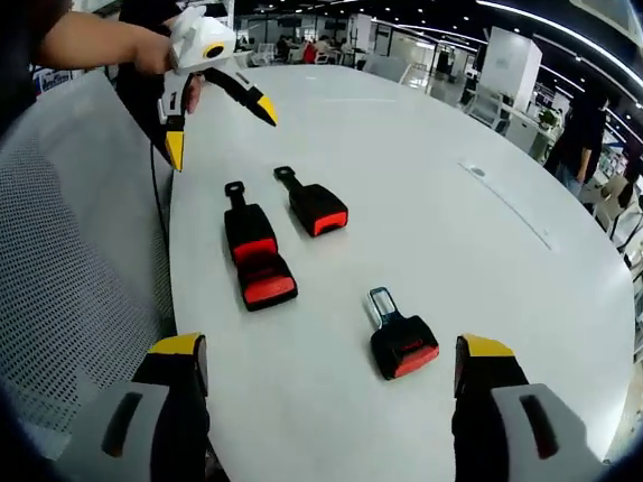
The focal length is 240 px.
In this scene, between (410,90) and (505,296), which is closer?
(505,296)

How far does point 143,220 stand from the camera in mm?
254

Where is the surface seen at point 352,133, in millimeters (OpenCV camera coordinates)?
(71, -247, 506)

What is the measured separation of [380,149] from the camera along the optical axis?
0.470m

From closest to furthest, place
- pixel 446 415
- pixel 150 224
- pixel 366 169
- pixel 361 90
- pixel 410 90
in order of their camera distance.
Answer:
pixel 446 415, pixel 150 224, pixel 366 169, pixel 361 90, pixel 410 90

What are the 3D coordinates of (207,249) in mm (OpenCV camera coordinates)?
(-133, 10, 255)

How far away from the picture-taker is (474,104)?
2.567 m

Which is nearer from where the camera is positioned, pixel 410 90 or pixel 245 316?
pixel 245 316

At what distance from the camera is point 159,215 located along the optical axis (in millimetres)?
287

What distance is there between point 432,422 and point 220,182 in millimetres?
418

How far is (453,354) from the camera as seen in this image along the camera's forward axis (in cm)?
19.3

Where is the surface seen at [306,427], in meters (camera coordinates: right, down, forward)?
(-0.012, 0.146, 0.143)

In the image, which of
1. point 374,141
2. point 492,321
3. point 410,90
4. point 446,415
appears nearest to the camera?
point 446,415

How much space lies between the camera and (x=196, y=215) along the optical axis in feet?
0.959

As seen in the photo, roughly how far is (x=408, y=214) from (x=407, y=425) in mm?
277

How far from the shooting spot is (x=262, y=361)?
179 mm

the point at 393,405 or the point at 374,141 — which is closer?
the point at 393,405

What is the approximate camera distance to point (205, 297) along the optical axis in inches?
8.37

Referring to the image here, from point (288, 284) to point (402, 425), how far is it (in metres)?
0.165

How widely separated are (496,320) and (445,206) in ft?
0.695

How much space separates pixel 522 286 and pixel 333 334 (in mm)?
302

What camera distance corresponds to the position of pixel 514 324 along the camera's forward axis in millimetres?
217

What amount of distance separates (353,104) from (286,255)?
0.620 metres
